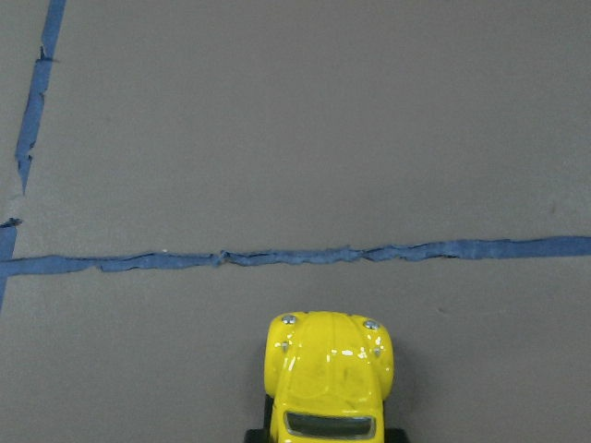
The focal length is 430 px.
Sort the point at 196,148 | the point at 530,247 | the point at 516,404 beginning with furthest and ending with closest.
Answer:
the point at 196,148 > the point at 530,247 > the point at 516,404

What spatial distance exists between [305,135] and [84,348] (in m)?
0.147

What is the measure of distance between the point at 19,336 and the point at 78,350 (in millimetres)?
29

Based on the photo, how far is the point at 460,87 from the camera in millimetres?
235

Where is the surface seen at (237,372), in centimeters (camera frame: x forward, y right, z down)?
(18.6, -2.5, 6.4)

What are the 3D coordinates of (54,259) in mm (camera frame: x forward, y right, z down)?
(207, -116, 17)

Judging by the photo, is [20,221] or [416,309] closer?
[416,309]

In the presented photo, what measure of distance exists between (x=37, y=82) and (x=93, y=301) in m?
0.136

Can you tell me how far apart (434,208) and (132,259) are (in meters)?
0.148

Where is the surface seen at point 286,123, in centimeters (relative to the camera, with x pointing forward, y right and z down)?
(23.0, -0.5, -5.4)

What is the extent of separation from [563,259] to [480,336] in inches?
2.18

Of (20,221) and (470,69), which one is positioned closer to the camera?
(20,221)

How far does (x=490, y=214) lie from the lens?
20.8cm

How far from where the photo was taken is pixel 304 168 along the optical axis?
0.220 meters

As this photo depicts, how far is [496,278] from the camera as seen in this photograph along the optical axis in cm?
19.7

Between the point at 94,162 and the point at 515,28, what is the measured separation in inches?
9.76

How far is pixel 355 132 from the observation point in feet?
0.744

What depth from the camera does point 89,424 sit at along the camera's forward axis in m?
0.181

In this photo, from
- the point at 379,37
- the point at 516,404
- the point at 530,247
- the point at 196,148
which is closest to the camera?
the point at 516,404

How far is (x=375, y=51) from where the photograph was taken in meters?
0.245

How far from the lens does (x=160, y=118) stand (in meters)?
0.234

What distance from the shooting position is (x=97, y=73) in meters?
0.246

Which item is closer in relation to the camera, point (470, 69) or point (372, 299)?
point (372, 299)
